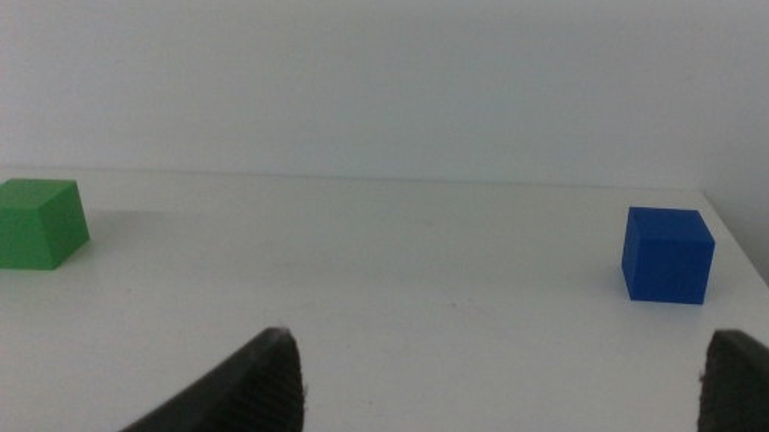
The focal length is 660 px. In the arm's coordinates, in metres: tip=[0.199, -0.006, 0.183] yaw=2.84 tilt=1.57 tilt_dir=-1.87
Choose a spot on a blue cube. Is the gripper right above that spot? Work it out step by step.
Blue cube: pixel (668, 238)
Where the gripper would land: below the image
Gap right in the image ≈ 0.134 m
Gap up in the image ≈ 0.328 m
Image right, in the arm's axes = (cos(yaw), sin(yaw)) = (cos(2.84), sin(2.84)) = (-0.955, 0.297)
Image up, in the arm's axes = (-sin(yaw), cos(yaw)) = (-0.297, -0.955)
Move = gap right × image right + gap up × image up = 0.134 × (-0.955, 0.297) + 0.328 × (-0.297, -0.955) = (-0.225, -0.273) m
Target = tip + move = (0.199, -0.006) + (-0.225, -0.273) = (-0.026, -0.279) m
Distance to move = √((-0.225)² + (-0.273)²) = 0.354 m
Lined up (within 0.02 m)? 0.354 ≥ 0.02, so no
